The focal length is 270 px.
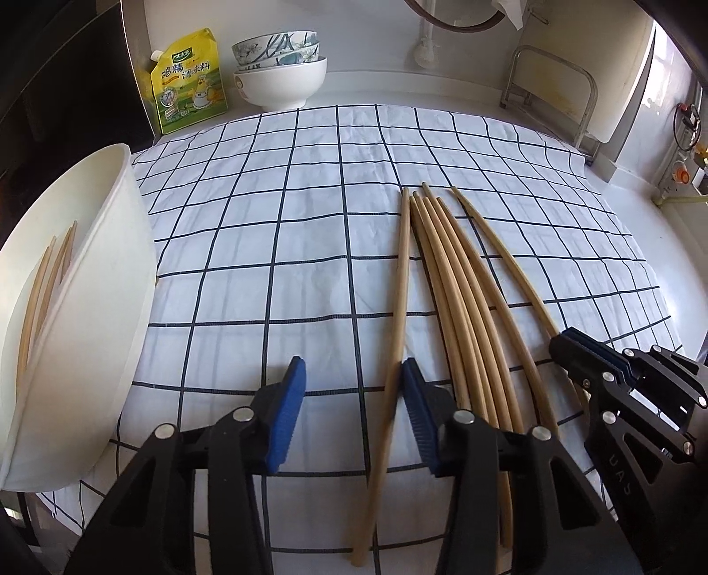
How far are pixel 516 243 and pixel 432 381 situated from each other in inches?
5.10

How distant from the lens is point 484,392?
0.12 m

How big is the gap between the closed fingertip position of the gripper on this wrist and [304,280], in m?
0.06

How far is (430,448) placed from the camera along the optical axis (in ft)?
0.23

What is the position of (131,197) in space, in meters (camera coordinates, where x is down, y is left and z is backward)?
(-0.055, 0.124, -0.106)

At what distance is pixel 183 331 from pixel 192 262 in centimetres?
5.4

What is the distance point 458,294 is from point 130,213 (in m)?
0.19

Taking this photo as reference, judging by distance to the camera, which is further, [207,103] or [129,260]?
[207,103]

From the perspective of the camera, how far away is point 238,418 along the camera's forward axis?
0.238 ft

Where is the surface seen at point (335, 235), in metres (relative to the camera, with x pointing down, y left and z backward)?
(-0.039, 0.012, -0.172)

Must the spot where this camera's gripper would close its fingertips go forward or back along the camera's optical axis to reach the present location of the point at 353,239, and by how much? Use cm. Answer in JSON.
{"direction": "forward", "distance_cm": 4.0}

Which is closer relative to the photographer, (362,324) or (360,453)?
(360,453)

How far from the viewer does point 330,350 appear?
0.13 meters

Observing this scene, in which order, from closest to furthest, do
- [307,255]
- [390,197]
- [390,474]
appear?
[390,474] → [307,255] → [390,197]

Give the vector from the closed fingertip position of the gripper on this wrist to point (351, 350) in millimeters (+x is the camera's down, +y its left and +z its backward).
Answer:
(-8, 1, -1)

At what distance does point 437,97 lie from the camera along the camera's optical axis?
38.0 centimetres

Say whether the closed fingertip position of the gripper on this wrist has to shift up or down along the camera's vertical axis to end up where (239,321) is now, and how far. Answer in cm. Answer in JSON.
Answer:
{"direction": "up", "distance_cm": 2.1}

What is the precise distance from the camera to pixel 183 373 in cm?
12.2

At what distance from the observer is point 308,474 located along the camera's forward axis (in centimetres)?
9.9

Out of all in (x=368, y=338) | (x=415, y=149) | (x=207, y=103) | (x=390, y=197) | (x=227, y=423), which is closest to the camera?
(x=227, y=423)

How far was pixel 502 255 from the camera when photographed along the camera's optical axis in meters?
0.17

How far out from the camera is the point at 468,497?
0.04m

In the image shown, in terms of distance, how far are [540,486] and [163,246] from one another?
0.823ft

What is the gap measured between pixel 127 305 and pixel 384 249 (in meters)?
0.15

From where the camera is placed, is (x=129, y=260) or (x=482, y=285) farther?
(x=482, y=285)

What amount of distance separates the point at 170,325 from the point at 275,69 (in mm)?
311

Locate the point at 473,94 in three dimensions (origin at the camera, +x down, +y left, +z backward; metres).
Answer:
(-0.403, -0.239, -0.388)
